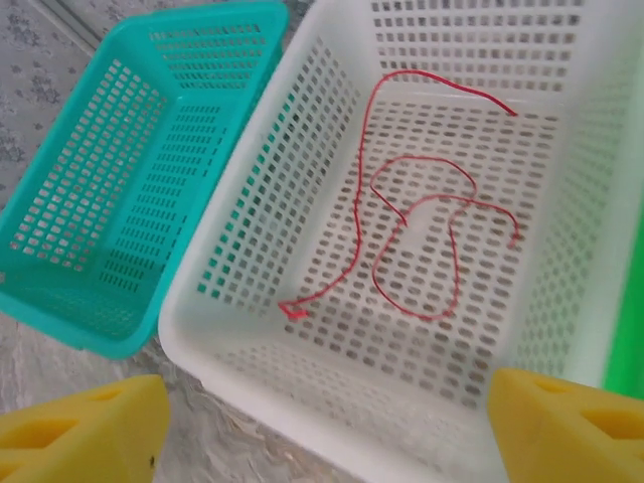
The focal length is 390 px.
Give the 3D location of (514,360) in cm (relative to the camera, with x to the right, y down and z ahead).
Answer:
(13.1, 8.1, 26.8)

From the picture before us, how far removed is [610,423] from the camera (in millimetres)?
71

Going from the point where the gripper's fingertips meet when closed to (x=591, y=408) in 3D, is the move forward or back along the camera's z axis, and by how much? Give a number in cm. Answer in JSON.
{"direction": "back", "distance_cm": 2.3}

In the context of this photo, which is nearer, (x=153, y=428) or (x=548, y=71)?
(x=153, y=428)

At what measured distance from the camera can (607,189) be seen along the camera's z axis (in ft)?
0.710

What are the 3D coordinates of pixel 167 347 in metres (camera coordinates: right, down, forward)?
(-0.108, 0.073, 0.270)

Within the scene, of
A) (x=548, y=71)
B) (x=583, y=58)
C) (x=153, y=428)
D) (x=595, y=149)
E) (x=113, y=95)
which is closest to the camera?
(x=153, y=428)

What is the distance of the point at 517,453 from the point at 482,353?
22.4 cm

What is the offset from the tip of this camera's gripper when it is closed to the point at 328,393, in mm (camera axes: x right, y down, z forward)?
(2, 66, 168)

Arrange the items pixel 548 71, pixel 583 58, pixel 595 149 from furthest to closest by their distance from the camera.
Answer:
1. pixel 548 71
2. pixel 583 58
3. pixel 595 149

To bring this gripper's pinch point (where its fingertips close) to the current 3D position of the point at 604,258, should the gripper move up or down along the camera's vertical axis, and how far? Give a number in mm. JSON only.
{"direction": "up", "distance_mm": 27}

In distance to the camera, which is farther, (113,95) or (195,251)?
(113,95)

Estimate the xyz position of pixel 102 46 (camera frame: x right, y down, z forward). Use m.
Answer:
(-0.262, -0.231, 0.461)

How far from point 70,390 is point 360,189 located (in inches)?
14.96

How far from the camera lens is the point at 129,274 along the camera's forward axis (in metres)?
0.453

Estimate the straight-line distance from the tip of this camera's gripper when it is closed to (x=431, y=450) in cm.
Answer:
15.6

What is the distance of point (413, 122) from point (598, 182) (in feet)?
0.615

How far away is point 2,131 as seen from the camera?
60.4 centimetres

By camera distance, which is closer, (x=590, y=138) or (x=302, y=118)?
(x=590, y=138)

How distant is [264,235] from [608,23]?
29.5 centimetres

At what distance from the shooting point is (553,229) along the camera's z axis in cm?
28.0

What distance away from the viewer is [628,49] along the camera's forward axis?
0.250 meters

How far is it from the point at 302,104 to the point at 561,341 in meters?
0.265

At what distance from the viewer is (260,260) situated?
0.340m

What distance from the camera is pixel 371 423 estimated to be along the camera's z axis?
9.06 inches

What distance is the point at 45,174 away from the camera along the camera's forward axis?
0.428m

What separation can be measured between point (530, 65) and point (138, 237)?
44.3 centimetres
